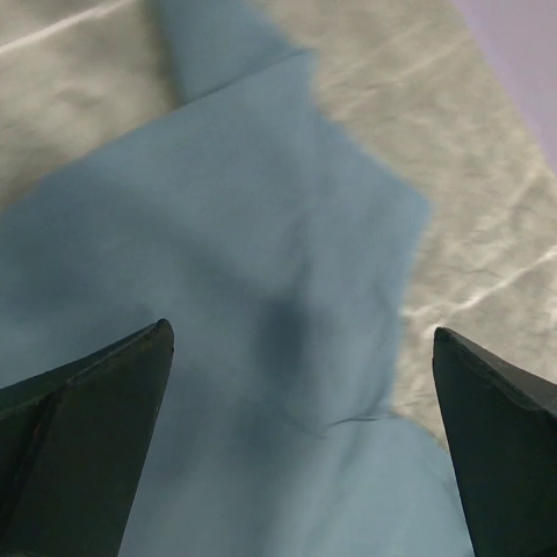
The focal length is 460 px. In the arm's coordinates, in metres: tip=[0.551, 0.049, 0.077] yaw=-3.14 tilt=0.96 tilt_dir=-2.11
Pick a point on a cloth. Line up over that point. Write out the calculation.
Cloth: pixel (286, 348)
Going straight down, the gripper lands at: (223, 309)
Error right in the picture ≈ 0.032 m
Error up in the picture ≈ -0.022 m
Picture right, in the arm's axes = (cos(yaw), sin(yaw)) = (cos(-3.14), sin(-3.14)) = (-1.000, -0.002)
Picture up, in the arm's axes = (-sin(yaw), cos(yaw)) = (0.002, -1.000)
Move = error right · picture right + error up · picture up = 0.032 · (-1.000, -0.002) + (-0.022) · (0.002, -1.000) = (-0.032, 0.022) m
New position = tip + move = (0.551, 0.049) + (-0.032, 0.022) = (0.519, 0.071) m
Length of the move = √((-0.032)² + 0.022²) = 0.039 m
Lined up already (within 0.02 m)? 0.039 ≥ 0.02, so no
